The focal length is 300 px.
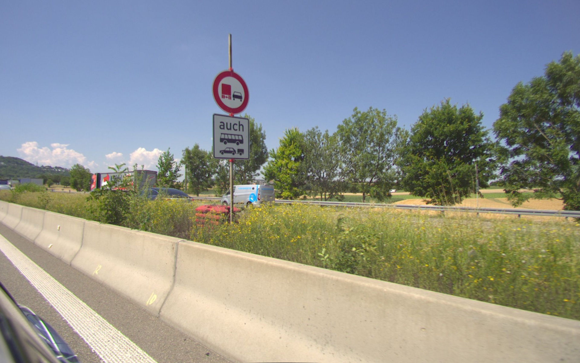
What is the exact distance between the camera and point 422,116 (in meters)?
22.8

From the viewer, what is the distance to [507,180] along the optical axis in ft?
67.3

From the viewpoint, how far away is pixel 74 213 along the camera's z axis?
7.51 metres

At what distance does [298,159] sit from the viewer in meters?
32.8

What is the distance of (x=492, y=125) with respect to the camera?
2079cm

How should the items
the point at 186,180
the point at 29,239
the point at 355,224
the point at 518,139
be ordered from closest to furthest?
the point at 29,239, the point at 355,224, the point at 518,139, the point at 186,180

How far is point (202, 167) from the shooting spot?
147 feet

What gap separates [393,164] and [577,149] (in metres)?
12.1

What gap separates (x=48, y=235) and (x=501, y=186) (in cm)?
2392

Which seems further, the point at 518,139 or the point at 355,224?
the point at 518,139

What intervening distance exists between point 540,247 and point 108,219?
8.57 m

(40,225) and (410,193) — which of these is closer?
(40,225)

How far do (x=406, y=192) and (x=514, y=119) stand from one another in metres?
8.32

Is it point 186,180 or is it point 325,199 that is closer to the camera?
point 325,199

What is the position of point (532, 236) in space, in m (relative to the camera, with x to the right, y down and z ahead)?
(1.92, 0.42, 2.34)

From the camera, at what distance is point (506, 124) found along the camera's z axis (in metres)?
18.8

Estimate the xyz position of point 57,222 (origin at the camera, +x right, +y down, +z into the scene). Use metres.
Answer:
(-5.40, 0.97, 7.14)

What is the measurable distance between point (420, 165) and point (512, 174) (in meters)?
5.62

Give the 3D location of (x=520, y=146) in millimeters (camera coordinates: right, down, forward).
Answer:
(15818, -2206, 20324)

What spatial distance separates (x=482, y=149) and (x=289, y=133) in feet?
56.6

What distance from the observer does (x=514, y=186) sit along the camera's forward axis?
760 inches

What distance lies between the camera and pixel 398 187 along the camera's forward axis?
24.4 meters

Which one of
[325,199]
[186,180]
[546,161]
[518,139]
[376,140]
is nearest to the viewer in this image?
[518,139]
